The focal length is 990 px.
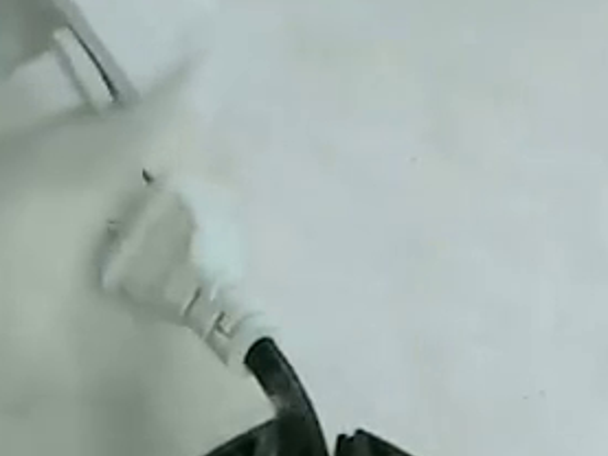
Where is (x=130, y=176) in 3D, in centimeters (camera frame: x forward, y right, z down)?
(18.6, -3.2, -0.9)

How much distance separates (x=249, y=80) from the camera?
195mm

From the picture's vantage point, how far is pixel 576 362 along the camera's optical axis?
16.9cm

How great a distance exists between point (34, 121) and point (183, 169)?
3.0 centimetres

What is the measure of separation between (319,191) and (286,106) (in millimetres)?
19

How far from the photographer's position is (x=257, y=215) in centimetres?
18.3

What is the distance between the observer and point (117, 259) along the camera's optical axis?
179mm

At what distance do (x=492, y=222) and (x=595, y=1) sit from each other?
5.5 cm

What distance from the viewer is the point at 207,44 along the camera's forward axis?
199 millimetres

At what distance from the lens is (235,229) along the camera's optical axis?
0.18 meters

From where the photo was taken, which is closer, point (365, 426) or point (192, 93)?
point (365, 426)

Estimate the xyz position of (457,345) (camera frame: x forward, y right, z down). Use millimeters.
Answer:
(171, 27, 20)

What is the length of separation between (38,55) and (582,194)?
4.20 inches

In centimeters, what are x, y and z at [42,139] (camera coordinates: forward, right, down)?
(19.0, -4.8, -1.6)

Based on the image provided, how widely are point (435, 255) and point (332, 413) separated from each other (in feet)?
0.12

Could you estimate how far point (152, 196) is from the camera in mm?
184

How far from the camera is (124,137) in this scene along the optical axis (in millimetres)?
190

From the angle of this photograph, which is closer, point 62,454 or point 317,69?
point 62,454

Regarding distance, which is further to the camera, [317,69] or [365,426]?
[317,69]

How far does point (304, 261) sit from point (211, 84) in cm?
4.1

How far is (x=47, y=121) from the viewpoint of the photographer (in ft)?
0.63
